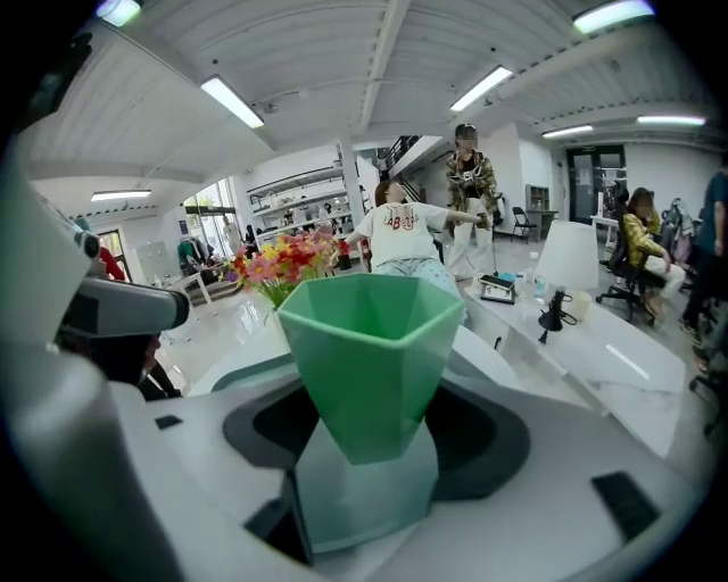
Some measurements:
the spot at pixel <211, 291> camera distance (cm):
306.4
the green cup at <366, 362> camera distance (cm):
4.3
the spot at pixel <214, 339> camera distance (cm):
164.8
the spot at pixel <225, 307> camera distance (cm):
252.7
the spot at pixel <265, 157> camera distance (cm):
271.6
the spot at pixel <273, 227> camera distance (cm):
297.1
